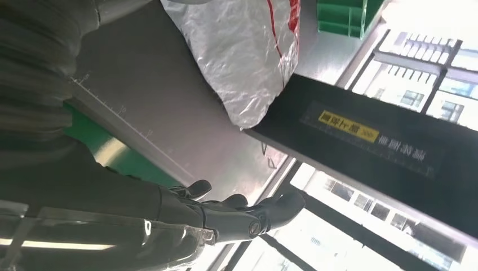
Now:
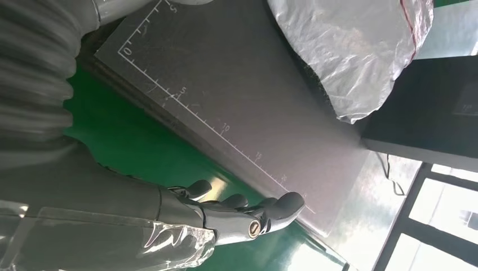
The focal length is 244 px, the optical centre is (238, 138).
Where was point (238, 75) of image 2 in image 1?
[138, 69]
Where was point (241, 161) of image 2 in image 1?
[134, 136]
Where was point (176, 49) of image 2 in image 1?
[82, 42]
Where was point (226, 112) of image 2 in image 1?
[124, 97]
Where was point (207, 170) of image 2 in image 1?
[102, 140]
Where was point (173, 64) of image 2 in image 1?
[78, 54]
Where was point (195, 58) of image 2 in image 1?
[100, 51]
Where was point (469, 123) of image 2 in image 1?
[304, 129]
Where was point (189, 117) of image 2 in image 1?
[89, 98]
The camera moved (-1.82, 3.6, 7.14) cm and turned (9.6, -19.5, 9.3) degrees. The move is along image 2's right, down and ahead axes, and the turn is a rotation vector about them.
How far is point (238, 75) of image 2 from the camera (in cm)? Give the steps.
Same point in image 1: (138, 69)
Lens distortion: small
Corrected for the turn = (138, 69) rotated by (-9.6, 19.5, -9.3) degrees = (222, 124)
Disparity in y = 124 - 75 = 49 px
Pixels from centre = 124 - 138 = -14 px
Depth = (focal length * move down - pixels from centre * move ahead) / disparity = (244 * 3.6 - (-14) * 7.14) / 49 = (878.4 - (-99.96)) / 49 = 978.36 / 49 = 20.0 cm
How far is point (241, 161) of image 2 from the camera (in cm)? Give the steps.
Same point in image 1: (134, 136)
Lens distortion: small
Corrected for the turn = (134, 136) rotated by (-9.6, 19.5, -9.3) degrees = (226, 185)
Disparity in y = 185 - 161 = 24 px
Pixels from centre = 185 - 138 = 47 px
Depth = (focal length * move down - pixels from centre * move ahead) / disparity = (244 * 3.6 - 47 * 7.14) / 24 = (878.4 - 335.58) / 24 = 542.82 / 24 = 22.6 cm
